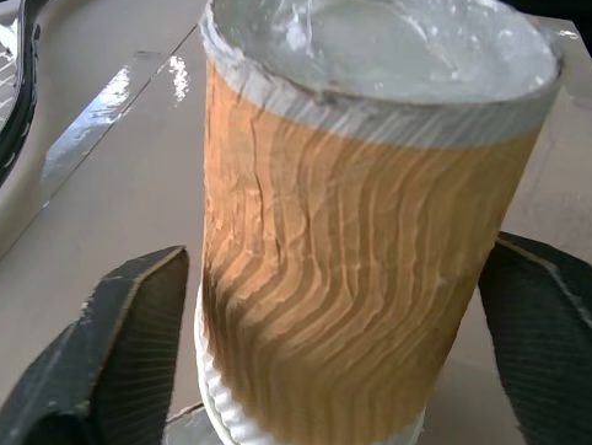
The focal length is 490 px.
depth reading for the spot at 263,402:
9.2 centimetres
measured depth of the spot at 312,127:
6.3 centimetres
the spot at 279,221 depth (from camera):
7.1 centimetres
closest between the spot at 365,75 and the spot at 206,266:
The spot at 365,75
